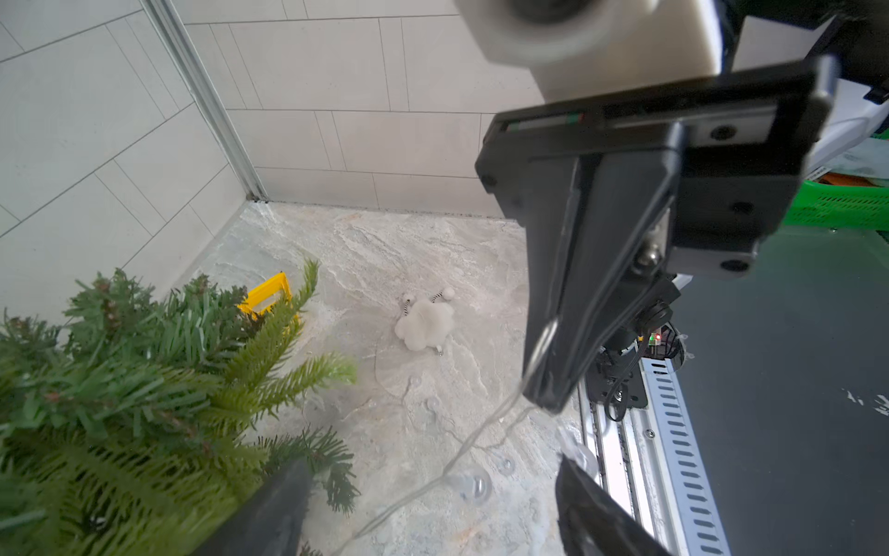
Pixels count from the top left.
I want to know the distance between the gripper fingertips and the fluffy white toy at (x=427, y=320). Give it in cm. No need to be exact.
40
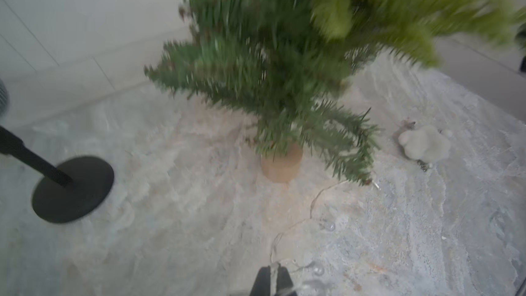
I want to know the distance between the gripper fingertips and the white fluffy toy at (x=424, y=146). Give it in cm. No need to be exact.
44
